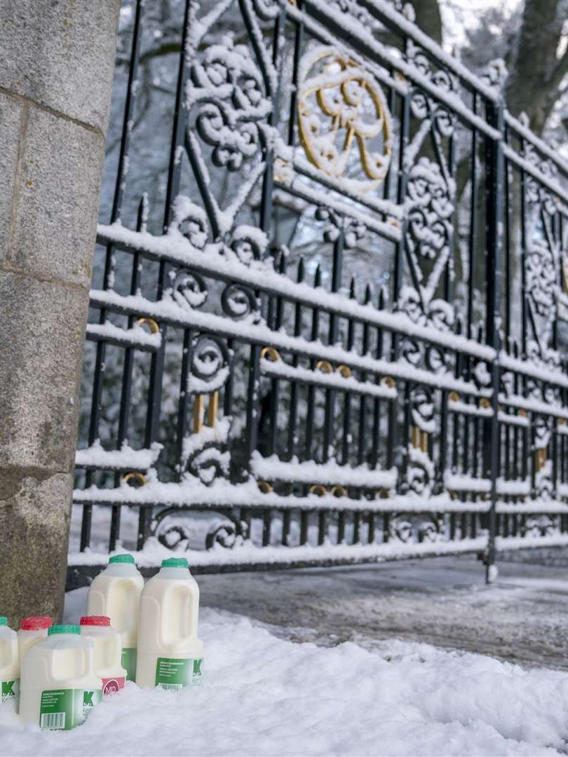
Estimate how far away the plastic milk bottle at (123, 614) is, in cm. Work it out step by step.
Edges: (132, 555), (122, 666)
True size ≈ 24.9 cm
Apparent size = √((132 - 122)² + (666 - 555)²) = 111 px
Focal length ≈ 740 px
Distance from the camera = focal length · true size / apparent size = 740 · 24.9 / 111 = 166.0 cm
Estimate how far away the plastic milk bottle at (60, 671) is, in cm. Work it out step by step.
Edges: (60, 624), (60, 730)
True size ≈ 19.3 cm
Apparent size = 730 - 624 = 106 px
Distance from the camera = focal length · true size / apparent size = 740 · 19.3 / 106 = 134.7 cm
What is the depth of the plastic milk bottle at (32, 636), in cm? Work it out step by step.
Edges: (18, 651), (52, 619)
True size ≈ 9.1 cm
Apparent size = √((52 - 18)² + (651 - 619)²) = 47 px
Distance from the camera = focal length · true size / apparent size = 740 · 9.1 / 47 = 143.3 cm
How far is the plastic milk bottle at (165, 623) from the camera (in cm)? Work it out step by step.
Edges: (174, 557), (168, 688)
True size ≈ 28.6 cm
Apparent size = √((174 - 168)² + (688 - 557)²) = 131 px
Distance from the camera = focal length · true size / apparent size = 740 · 28.6 / 131 = 161.6 cm
